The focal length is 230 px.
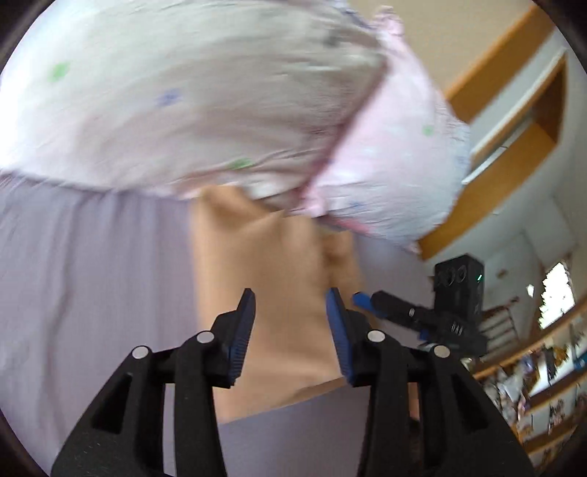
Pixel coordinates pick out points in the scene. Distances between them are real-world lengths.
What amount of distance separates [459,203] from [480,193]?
0.647ft

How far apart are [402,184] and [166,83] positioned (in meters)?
0.411

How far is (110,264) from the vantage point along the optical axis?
0.162 meters

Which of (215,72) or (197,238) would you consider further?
(197,238)

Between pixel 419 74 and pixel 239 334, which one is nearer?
pixel 239 334

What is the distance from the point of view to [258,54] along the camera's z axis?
171 mm

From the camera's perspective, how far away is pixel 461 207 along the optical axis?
53.42 inches

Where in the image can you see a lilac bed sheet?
(92,275)

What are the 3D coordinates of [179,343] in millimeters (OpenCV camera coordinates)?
(-98, 90, 165)

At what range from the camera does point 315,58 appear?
204 mm

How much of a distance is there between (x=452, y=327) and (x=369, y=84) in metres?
0.348

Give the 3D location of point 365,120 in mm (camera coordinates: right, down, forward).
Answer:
(120, -196, 320)

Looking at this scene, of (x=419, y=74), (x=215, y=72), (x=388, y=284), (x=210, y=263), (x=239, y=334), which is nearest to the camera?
(x=239, y=334)

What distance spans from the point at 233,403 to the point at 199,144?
246mm

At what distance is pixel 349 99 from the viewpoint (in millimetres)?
271

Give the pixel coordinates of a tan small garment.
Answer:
[278,294]

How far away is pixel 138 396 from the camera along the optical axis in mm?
43

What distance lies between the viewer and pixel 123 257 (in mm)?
175

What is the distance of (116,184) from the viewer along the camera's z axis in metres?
0.183
